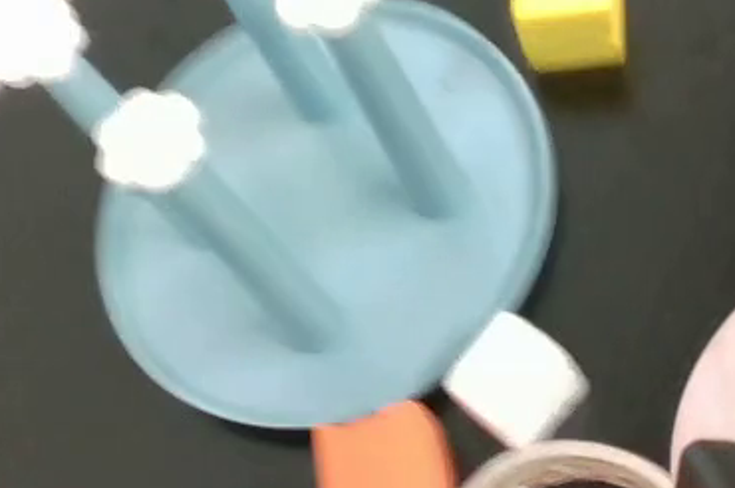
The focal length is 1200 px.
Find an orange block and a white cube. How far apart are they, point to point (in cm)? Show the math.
Orange block: at (384, 473), depth ≈ 39.0 cm
White cube: at (513, 379), depth ≈ 39.6 cm
Difference across the image ≈ 5.2 cm
Depth difference = 39.6 - 39.0 = 0.6 cm
Distance = √(difference across the image² + depth difference²) = √(5.2² + 0.6²) = 5.2 cm
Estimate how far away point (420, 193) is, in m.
0.463
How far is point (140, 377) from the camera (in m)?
0.475
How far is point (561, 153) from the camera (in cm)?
46.4
